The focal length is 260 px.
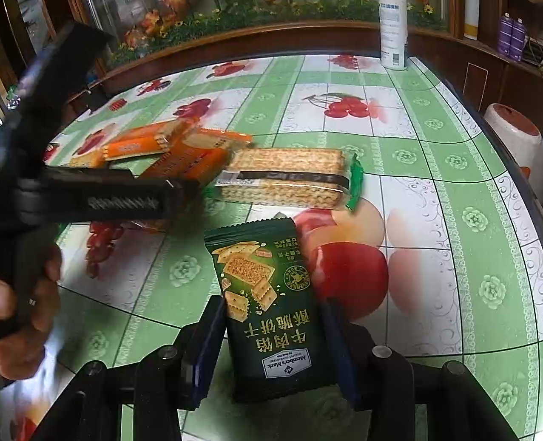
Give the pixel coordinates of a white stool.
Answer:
(514, 134)

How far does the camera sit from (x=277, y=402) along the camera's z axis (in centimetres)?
10.3

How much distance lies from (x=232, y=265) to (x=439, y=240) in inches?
5.14

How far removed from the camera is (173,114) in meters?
0.339

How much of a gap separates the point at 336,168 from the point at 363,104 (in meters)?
0.154

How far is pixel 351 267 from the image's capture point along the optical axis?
145 millimetres

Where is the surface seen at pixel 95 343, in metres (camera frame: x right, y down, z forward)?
(-0.121, 0.082, 0.134)

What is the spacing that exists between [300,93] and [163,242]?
0.246 m

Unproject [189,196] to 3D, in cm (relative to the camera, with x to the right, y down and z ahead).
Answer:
(-6.0, -1.7, 18.3)

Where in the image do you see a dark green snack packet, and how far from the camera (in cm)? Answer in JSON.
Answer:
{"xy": [274, 316], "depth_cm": 11.2}

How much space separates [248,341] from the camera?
0.104 metres

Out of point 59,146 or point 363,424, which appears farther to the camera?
point 59,146

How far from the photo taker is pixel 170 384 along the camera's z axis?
62 mm

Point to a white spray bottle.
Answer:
(392, 23)

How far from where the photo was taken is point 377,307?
0.127 metres

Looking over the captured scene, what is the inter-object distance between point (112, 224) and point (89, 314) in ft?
0.279

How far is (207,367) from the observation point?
0.243ft

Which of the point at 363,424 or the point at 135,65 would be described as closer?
the point at 363,424

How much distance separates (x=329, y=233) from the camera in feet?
0.534
